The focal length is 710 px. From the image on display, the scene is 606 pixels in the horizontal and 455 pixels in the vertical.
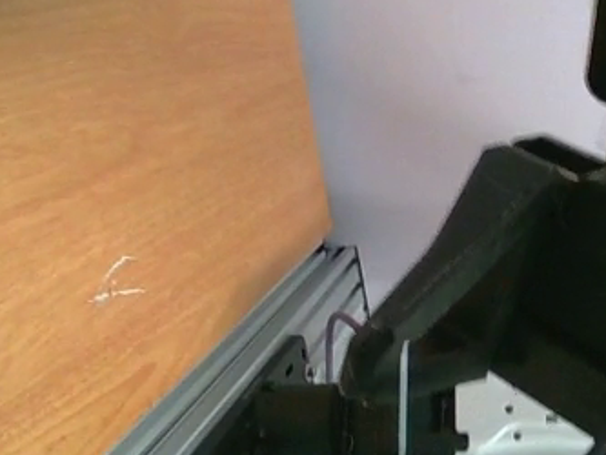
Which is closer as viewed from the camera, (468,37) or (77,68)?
(77,68)

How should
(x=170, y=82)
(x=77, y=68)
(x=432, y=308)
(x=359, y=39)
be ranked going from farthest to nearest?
1. (x=359, y=39)
2. (x=170, y=82)
3. (x=77, y=68)
4. (x=432, y=308)

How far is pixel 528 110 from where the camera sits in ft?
2.291

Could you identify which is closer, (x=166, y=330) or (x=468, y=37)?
(x=166, y=330)

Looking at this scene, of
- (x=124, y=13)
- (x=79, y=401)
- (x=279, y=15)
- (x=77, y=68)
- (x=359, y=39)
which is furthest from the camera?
(x=359, y=39)

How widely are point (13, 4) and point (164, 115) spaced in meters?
0.129

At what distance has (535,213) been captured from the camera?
0.570 ft

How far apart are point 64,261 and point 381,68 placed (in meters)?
0.449

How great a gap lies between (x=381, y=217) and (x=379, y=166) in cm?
5.8

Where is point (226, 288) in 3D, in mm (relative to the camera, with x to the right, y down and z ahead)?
(-54, 44, 524)

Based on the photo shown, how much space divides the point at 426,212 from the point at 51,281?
1.577ft

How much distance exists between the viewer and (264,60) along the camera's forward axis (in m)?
0.629

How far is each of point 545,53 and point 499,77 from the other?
49 millimetres

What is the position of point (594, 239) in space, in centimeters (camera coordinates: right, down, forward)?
(7.5, 0.3, 17.6)

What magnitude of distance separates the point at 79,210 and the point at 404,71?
1.417ft

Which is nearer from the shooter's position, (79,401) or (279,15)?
(79,401)

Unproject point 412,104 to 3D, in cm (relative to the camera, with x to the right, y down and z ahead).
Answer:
(11.4, -12.6, 73.2)

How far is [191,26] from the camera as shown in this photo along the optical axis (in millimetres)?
513

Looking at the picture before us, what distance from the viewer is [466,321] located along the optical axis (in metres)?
0.191

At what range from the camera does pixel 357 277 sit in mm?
810

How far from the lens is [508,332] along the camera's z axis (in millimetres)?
198

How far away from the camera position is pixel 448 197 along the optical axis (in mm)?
752

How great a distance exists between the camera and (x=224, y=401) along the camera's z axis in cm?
49.8
